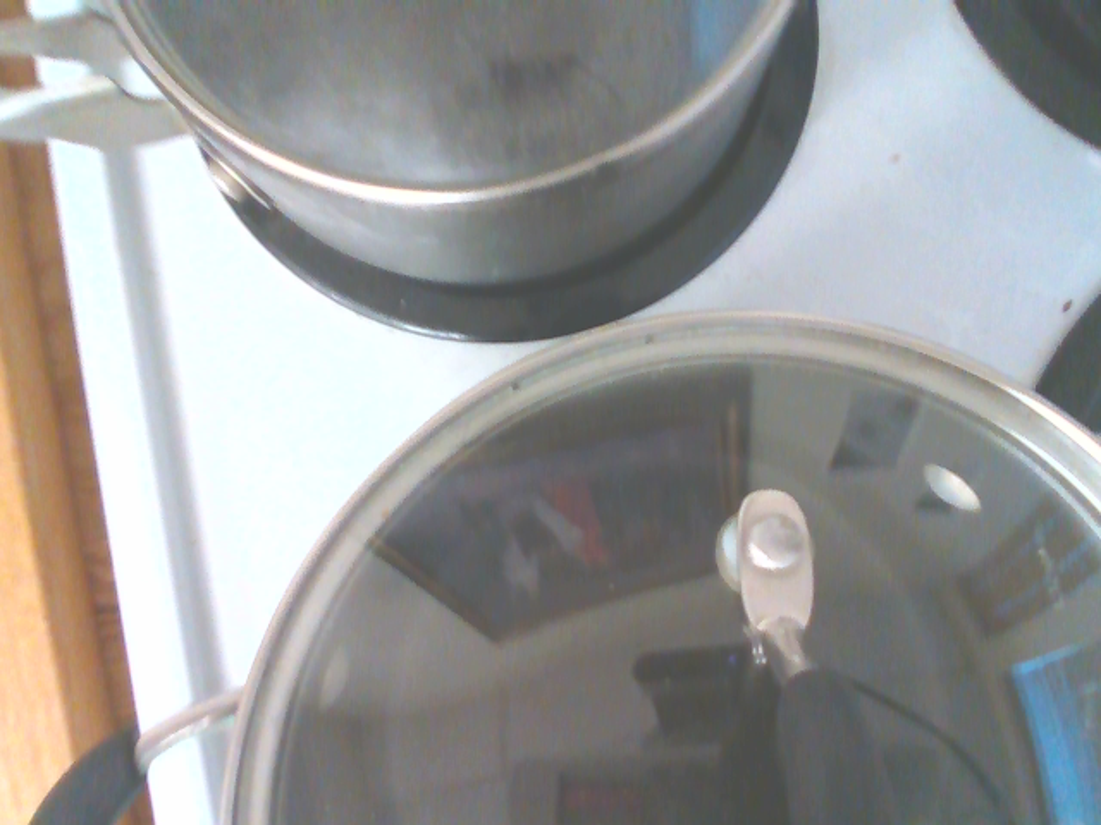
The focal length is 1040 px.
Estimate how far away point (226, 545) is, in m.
0.310
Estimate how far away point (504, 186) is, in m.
0.221
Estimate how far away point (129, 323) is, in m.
0.311
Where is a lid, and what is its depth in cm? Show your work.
Pixel: (434, 95)
Edges: (169, 94), (711, 94)
Apparent size = 711 − 169 = 542 px
Real size ≈ 11.4 cm
Distance from the camera = focal length × real size ÷ apparent size = 1040 × 11.4 ÷ 542 = 21.9 cm
